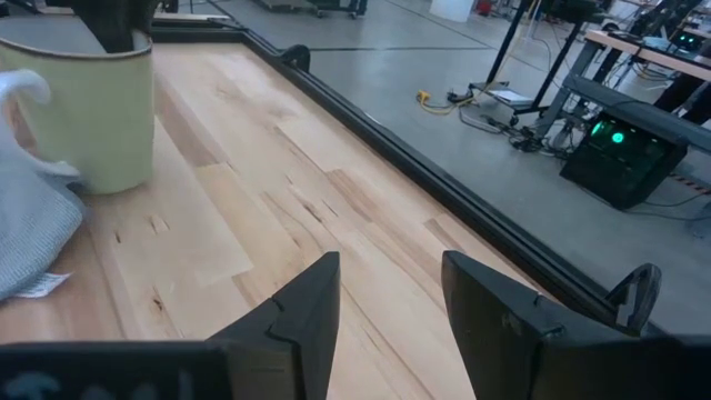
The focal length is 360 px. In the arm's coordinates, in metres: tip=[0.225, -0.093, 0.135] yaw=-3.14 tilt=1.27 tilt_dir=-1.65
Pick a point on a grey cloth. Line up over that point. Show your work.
Grey cloth: at (27, 232)
Where the gripper would land: below the picture
Gap right in the picture ≈ -0.221 m
Gap up in the picture ≈ 0.115 m
Picture right, in the arm's axes = (cos(yaw), sin(yaw)) = (cos(-3.14), sin(-3.14)) = (-1.000, -0.002)
Picture up, in the arm's axes = (-sin(yaw), cos(yaw)) = (0.002, -1.000)
Move = gap right × picture right + gap up × picture up = -0.221 × (-1.000, -0.002) + 0.115 × (0.002, -1.000) = (0.221, -0.115) m
Goal = tip + move = (0.225, -0.093) + (0.221, -0.115) = (0.446, -0.208) m
Length of the move = √(0.221² + (-0.115)²) = 0.249 m
Lined up before moving (within 0.02 m)? 0.249 ≥ 0.02, so no
